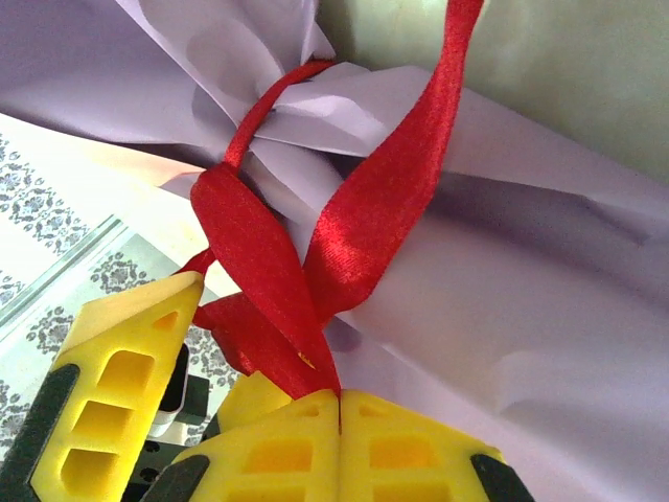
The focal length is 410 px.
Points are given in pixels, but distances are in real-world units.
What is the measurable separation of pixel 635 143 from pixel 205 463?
113mm

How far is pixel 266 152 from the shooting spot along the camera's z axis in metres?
0.112

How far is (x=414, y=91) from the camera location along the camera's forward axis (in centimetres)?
10.2

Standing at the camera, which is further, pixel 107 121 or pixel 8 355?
pixel 8 355

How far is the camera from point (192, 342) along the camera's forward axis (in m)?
0.720

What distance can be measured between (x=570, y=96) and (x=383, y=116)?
4.5 cm

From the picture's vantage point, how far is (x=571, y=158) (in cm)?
9.3

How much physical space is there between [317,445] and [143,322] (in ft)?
0.189

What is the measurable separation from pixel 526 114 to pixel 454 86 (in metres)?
0.042

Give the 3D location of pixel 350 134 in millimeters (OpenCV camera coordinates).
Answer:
(4, -31, 104)

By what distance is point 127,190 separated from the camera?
48.6 centimetres

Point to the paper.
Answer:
(544, 303)

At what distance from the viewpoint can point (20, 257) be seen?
25.02 inches

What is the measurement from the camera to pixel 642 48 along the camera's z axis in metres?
0.082

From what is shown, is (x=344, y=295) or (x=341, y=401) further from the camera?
(x=344, y=295)

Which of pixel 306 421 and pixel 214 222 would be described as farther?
pixel 214 222

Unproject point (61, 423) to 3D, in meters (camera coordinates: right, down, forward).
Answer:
(-0.060, 0.037, 0.090)

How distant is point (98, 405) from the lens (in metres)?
0.097
